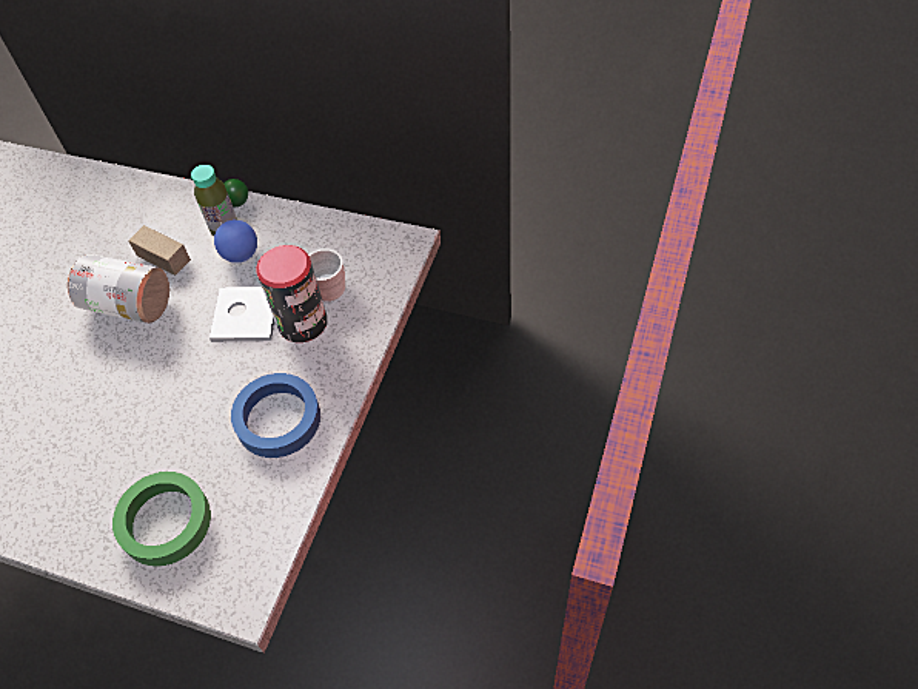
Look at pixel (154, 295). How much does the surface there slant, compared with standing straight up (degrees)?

around 0°

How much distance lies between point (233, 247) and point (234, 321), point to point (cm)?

around 10.3 cm

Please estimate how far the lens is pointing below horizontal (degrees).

around 55°

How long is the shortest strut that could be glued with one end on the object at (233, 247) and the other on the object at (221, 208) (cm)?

around 1.3 cm

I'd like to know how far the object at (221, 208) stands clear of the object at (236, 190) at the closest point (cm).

around 0.7 cm

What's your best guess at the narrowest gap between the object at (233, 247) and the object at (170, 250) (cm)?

around 4.2 cm

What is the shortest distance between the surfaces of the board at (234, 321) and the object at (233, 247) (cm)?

around 3.7 cm

